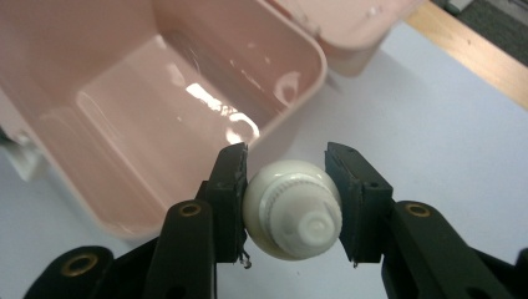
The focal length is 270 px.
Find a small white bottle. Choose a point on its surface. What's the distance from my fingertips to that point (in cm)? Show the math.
Where the fingertips would meet: pixel (284, 165), depth ≈ 11.2 cm
Small white bottle: pixel (292, 201), depth ≈ 7.4 cm
Forward = object depth - fingertip depth = 7.4 - 11.2 = -3.8 cm
Right of the fingertips ≈ -0.1 cm
Down from the fingertips ≈ 0.8 cm
Total distance = sqrt(forward^2 + right^2 + down^2) = sqrt((-3.8)^2 + (-0.1)^2 + 0.8^2) = 3.9 cm
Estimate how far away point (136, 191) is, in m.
0.256
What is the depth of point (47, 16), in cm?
22.4
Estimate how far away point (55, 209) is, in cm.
25.5
